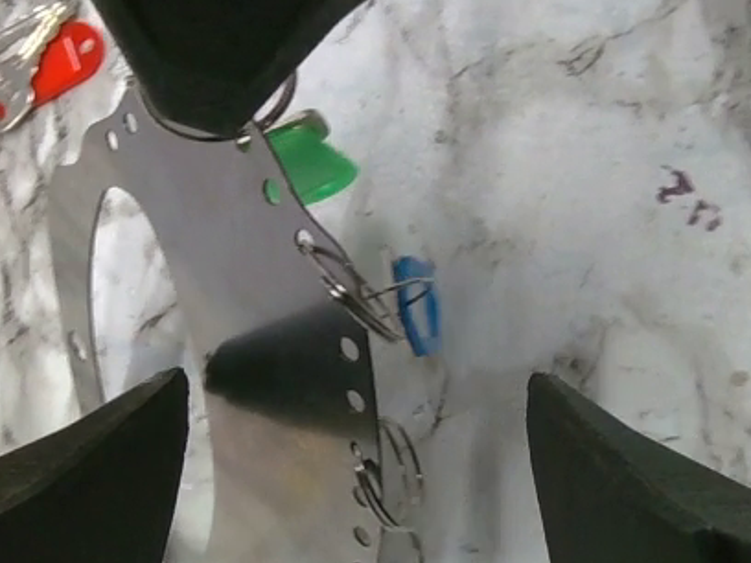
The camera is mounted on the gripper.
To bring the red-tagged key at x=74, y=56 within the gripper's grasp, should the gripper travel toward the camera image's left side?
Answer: Yes
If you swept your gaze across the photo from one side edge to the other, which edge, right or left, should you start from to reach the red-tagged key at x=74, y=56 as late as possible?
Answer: Right
